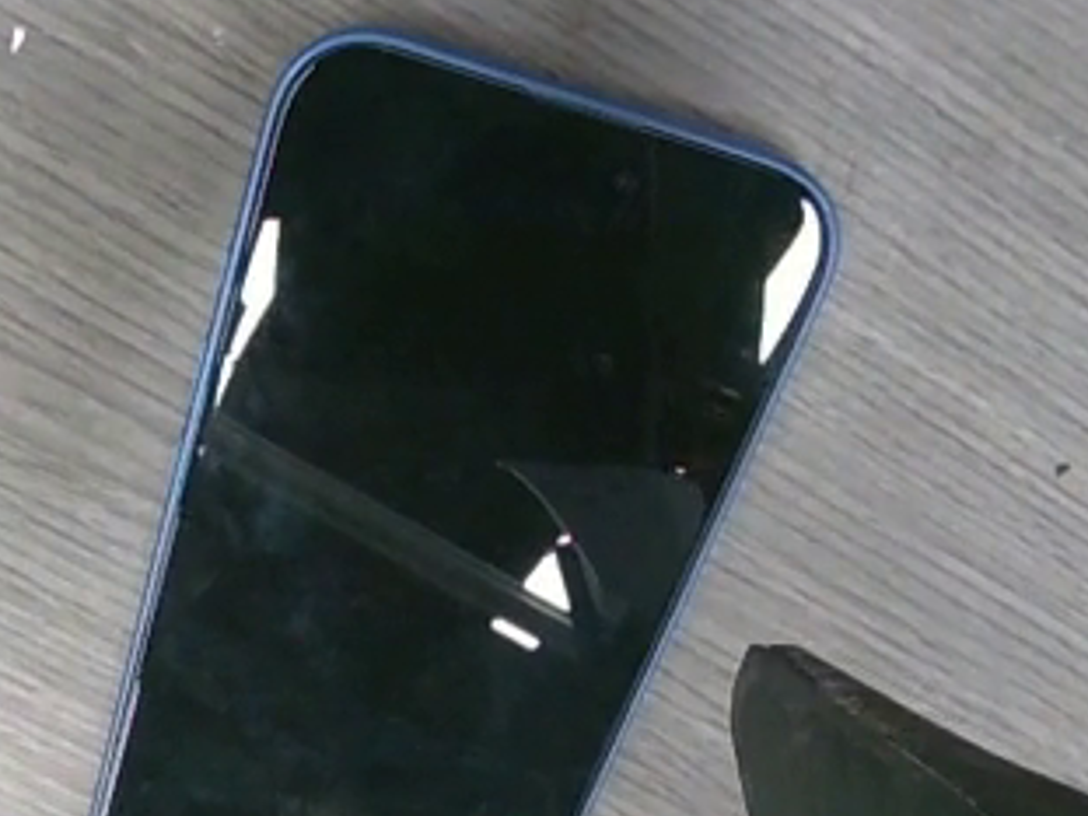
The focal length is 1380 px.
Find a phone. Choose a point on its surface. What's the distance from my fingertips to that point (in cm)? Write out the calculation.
Where the fingertips would meet: at (339, 668), depth: about 14.9 cm
Phone: at (512, 313), depth: about 17.0 cm
Forward = object depth - fingertip depth = 17.0 - 14.9 = 2.1 cm
Right of the fingertips: about 2.1 cm
Down from the fingertips: about -4.1 cm
Straight-line distance = sqrt(forward^2 + right^2 + down^2) = sqrt(2.1^2 + 2.1^2 + (-4.1)^2) = 5.1 cm
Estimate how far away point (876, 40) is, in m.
0.163
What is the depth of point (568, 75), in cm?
16.6
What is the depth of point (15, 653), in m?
0.204
